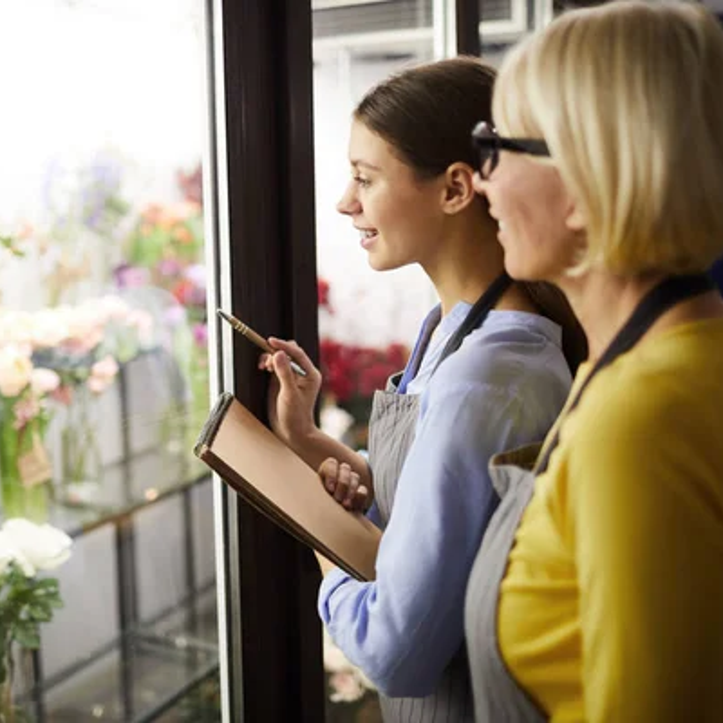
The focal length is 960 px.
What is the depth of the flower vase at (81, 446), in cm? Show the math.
Endpoints: (79, 389), (83, 503)
Actual span: about 22.1 cm
Span in pixels = sqrt((83 - 79)^2 + (503 - 389)^2) = 114 px
Depth = focal length * actual span / span in pixels = 960 * 22.1 / 114 = 186.1 cm
